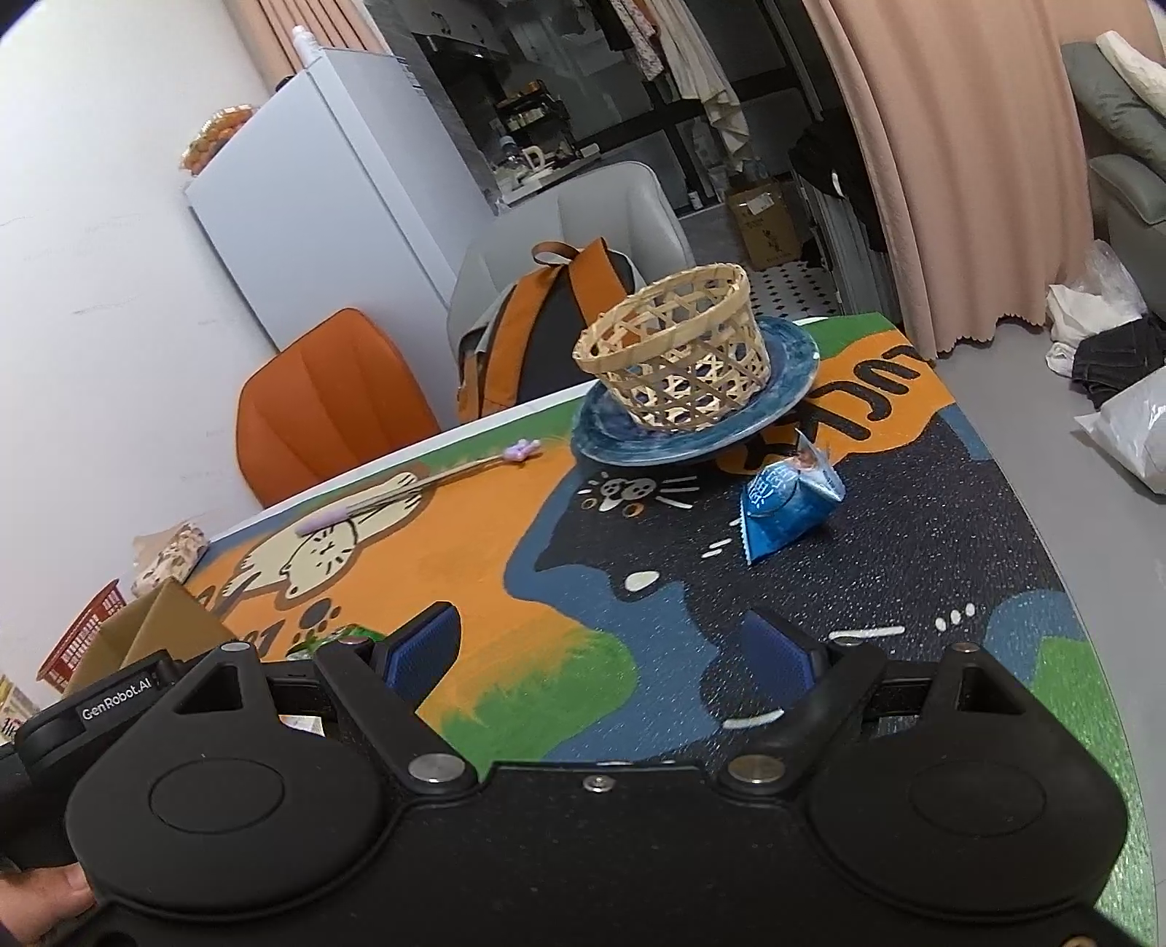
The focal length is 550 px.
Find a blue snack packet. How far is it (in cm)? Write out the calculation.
Location: (795, 491)
Edge pixels: (754, 476), (808, 530)
Apparent size = sqrt((808 - 754)^2 + (530 - 476)^2) = 76 px
True size ≈ 3.4 cm
Distance from the camera = focal length * true size / apparent size = 550 * 3.4 / 76 = 24.6 cm
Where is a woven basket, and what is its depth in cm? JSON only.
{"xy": [678, 353], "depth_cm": 28.0}
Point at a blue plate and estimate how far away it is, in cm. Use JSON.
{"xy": [605, 435], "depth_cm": 33.1}
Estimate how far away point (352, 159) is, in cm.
90.7
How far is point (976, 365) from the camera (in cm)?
132.1
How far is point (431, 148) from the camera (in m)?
1.105
